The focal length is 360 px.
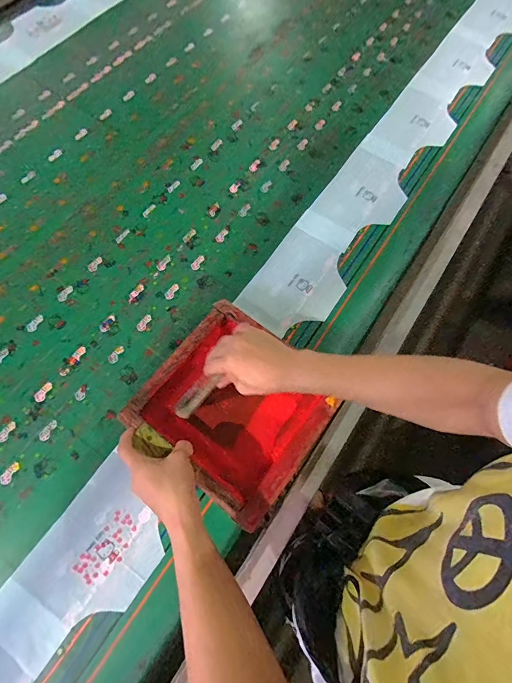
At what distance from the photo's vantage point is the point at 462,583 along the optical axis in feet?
0.866

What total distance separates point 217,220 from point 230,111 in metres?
0.299

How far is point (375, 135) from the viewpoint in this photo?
0.788 meters

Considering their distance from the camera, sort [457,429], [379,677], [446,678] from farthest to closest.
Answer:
[457,429] → [379,677] → [446,678]

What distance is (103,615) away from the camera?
483 mm

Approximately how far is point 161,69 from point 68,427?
0.829 m

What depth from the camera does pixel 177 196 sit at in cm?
72.9

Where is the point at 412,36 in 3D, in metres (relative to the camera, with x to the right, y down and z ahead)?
(0.398, -0.774, 0.912)

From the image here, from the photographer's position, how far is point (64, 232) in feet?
2.273

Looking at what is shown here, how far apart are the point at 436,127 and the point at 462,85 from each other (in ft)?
0.536

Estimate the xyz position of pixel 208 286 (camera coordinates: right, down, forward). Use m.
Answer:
(-0.088, -0.102, 0.663)

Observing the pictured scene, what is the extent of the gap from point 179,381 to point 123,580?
28.4cm

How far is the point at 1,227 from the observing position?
0.687m

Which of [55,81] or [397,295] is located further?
[55,81]

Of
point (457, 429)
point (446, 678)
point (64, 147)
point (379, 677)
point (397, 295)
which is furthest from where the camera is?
point (64, 147)

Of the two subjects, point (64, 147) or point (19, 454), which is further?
point (64, 147)

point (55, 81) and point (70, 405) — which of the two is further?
point (55, 81)

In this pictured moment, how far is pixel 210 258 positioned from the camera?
683 mm

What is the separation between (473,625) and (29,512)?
0.557 m

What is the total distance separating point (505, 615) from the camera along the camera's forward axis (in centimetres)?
21.9

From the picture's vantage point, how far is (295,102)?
830 mm

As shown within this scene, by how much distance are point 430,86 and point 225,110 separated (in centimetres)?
50.2

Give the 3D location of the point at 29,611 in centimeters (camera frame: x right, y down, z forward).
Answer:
(-30.3, 36.2, 48.2)
